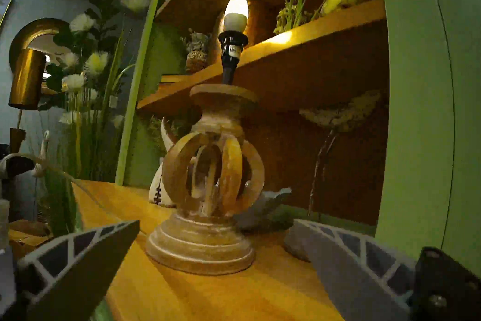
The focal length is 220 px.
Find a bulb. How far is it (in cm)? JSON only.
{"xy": [236, 13], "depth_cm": 30.7}
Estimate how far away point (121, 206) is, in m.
0.504
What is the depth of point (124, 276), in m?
0.208
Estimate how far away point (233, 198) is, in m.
0.250
